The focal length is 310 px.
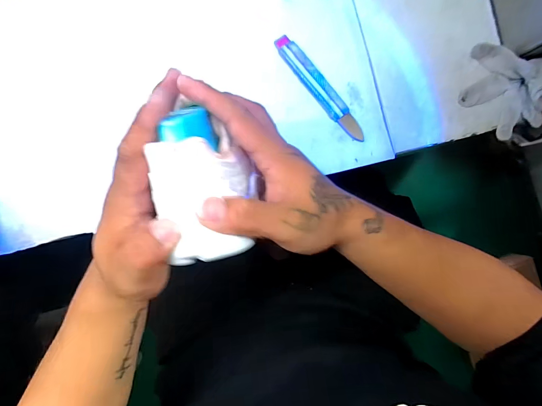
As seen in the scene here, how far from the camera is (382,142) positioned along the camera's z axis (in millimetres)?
407

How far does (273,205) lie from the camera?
20.2 cm

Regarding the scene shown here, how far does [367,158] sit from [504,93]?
219mm

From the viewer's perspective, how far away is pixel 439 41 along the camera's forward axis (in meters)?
0.416

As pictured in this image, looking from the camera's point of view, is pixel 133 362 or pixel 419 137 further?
pixel 419 137

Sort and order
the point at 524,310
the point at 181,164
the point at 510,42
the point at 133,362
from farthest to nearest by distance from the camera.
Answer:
the point at 510,42, the point at 133,362, the point at 524,310, the point at 181,164

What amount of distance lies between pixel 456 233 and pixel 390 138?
894 mm

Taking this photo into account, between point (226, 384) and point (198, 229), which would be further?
point (226, 384)

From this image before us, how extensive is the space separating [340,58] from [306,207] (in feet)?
0.928

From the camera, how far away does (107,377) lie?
0.281 m

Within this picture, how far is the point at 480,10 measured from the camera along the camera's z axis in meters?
0.419

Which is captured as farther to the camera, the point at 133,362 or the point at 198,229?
the point at 133,362

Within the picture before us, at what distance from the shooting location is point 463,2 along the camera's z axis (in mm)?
418

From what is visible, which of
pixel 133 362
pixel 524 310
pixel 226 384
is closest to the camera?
pixel 524 310

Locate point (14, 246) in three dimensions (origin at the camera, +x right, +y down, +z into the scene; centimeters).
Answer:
(-30.1, 5.1, 38.2)

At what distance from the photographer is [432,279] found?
0.884 feet

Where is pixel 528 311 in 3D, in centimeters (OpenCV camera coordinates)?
(22.6, 9.5, 25.9)

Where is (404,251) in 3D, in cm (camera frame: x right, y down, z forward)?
(11.0, 4.0, 24.9)

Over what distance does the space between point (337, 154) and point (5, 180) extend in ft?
1.342

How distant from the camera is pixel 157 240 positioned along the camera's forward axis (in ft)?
0.648

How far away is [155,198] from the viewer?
0.705 ft

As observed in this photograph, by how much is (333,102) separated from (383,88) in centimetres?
7.7

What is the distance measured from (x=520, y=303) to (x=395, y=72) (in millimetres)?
309
